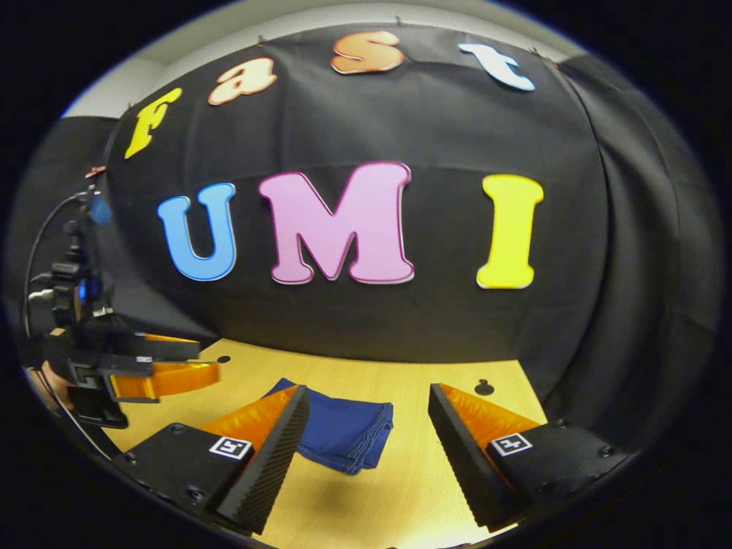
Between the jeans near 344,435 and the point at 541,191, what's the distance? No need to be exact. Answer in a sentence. The jeans near 344,435 and the point at 541,191 sit about 83 centimeters from each other.
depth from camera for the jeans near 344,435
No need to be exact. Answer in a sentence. Relative to the camera, the jeans near 344,435 sits at a depth of 44 centimeters.
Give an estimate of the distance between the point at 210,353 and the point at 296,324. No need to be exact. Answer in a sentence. Between the point at 210,353 and the point at 296,324, the distance is 43 centimeters.
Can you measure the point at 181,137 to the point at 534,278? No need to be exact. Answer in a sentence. The Euclidean distance from the point at 181,137 to the point at 534,278 measures 120 centimeters.
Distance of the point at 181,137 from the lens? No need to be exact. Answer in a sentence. Relative to the camera, the point at 181,137 sits at a depth of 52 centimeters.
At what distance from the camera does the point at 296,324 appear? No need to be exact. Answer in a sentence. From the lens, the point at 296,324 is about 70 centimeters away.
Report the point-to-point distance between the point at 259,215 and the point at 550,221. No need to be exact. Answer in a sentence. The direct distance between the point at 259,215 and the point at 550,221 works out to 78 centimeters.
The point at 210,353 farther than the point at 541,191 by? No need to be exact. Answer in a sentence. The point at 210,353 is farther from the camera than the point at 541,191 by 28 centimeters.
